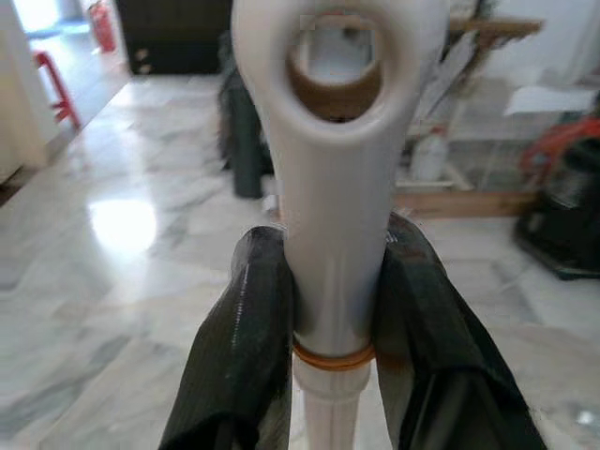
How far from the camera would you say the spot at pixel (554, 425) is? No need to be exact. Seen from the camera, the spot at pixel (554, 425) lies at a depth of 35 inches.
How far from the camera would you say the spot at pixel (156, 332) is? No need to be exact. Seen from the camera, the spot at pixel (156, 332) lies at a depth of 41 inches.
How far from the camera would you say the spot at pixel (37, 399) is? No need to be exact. Seen from the camera, the spot at pixel (37, 399) lies at a depth of 35 inches.
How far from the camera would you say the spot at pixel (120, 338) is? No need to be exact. Seen from the camera, the spot at pixel (120, 338) lies at a depth of 41 inches.
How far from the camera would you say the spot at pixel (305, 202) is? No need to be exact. Seen from the camera, the spot at pixel (305, 202) lies at a depth of 3 inches.
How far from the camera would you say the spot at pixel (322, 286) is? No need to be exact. Seen from the camera, the spot at pixel (322, 286) lies at a depth of 3 inches.
